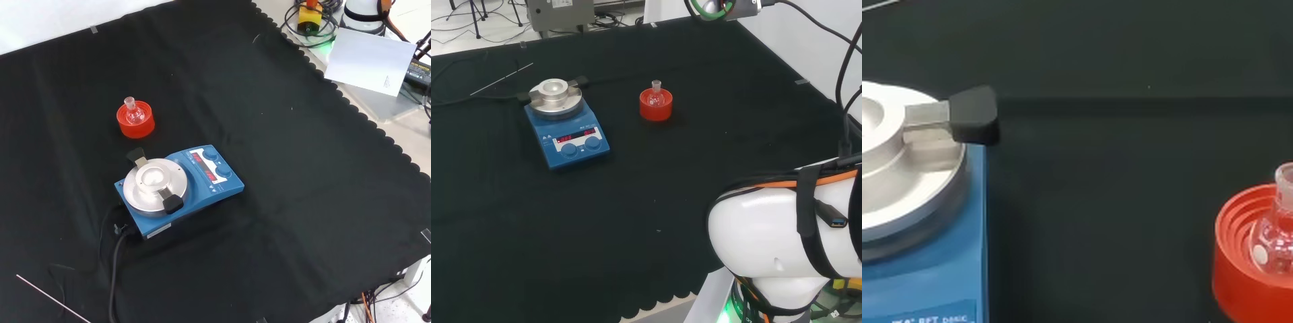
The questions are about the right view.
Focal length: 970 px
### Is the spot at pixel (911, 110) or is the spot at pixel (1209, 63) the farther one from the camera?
spot at pixel (1209, 63)

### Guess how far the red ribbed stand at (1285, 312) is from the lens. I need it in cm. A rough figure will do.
60

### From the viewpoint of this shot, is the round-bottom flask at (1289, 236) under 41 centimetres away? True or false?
false

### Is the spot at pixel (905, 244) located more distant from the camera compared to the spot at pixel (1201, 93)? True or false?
false

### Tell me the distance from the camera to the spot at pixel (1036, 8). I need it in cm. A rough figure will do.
92

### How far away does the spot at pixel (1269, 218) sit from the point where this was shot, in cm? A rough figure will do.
61

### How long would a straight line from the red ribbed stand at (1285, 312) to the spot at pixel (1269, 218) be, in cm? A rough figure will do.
6

